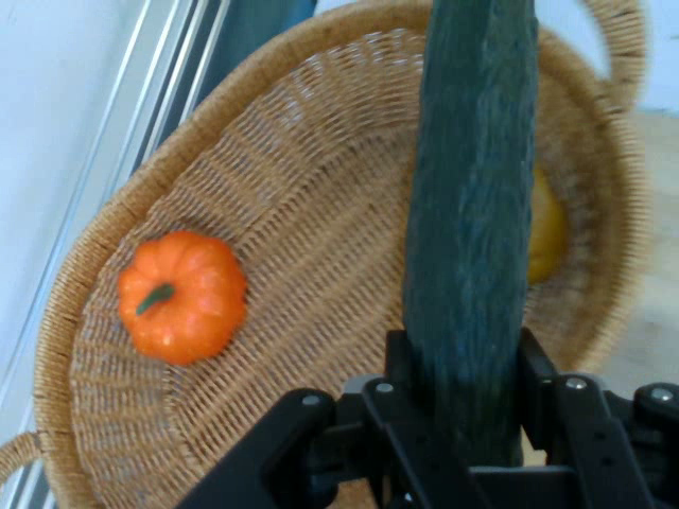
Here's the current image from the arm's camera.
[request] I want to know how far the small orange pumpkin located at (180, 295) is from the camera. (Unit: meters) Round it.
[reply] 0.38 m
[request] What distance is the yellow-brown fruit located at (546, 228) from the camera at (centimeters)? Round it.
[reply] 32 cm
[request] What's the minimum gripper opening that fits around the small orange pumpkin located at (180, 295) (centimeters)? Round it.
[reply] 7 cm
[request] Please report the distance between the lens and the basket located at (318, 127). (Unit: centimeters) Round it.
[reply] 42 cm
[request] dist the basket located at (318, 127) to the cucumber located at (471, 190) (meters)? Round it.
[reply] 0.27 m
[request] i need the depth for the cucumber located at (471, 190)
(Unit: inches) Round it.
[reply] 6 in
